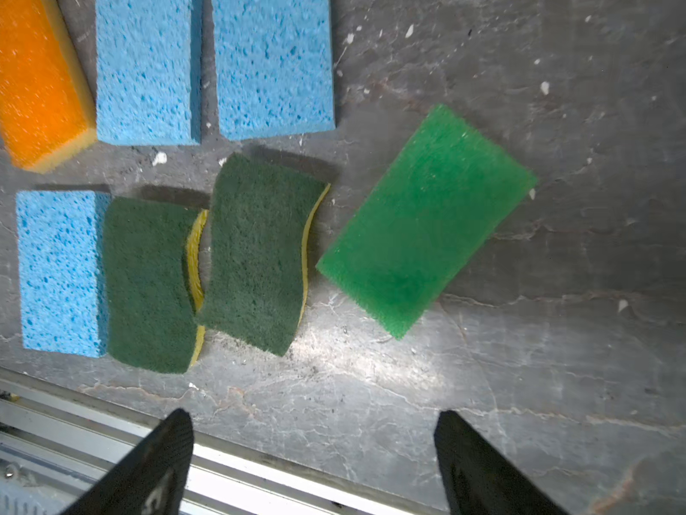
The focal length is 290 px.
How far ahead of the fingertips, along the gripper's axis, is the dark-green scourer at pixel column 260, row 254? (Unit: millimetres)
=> 104 millimetres.
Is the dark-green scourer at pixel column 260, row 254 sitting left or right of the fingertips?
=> Left.
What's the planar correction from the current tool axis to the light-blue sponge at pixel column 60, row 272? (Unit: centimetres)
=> Left by 19.7 centimetres, down by 2.3 centimetres.
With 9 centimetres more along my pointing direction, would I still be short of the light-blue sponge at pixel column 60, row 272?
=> Yes.
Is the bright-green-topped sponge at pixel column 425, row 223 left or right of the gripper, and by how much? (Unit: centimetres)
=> Right by 6.5 centimetres.
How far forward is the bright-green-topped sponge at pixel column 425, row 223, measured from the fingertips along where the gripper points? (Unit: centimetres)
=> 9.4 centimetres.
